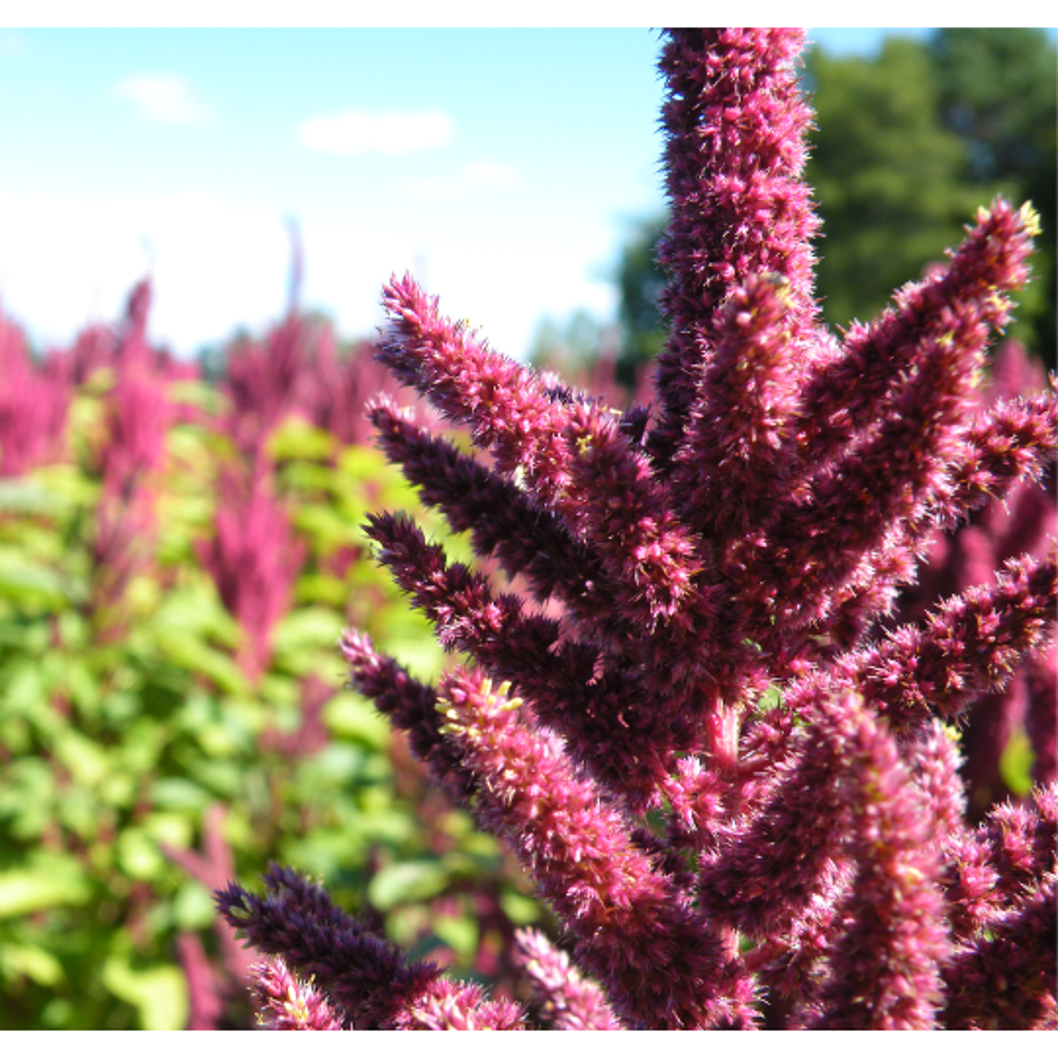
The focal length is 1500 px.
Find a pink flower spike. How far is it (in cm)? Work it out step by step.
Position in the image: (561, 986)
Opposite edges: (516, 933), (600, 1031)
Size in pixels = √((600 - 516)² + (1031 - 933)²) = 129 px
Actual size ≈ 3.0 cm
Depth = focal length · actual size / size in pixels = 1500 · 3.0 / 129 = 34.9 cm
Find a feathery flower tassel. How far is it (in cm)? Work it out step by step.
Position in the image: (729, 194)
Opposite edges: (663, 465), (749, 30)
Size in pixels = √((749 - 663)² + (465 - 30)²) = 443 px
Actual size ≈ 11.4 cm
Depth = focal length · actual size / size in pixels = 1500 · 11.4 / 443 = 38.6 cm
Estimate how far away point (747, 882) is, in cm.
36.9
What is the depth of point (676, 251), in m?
0.393
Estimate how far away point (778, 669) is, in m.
0.402
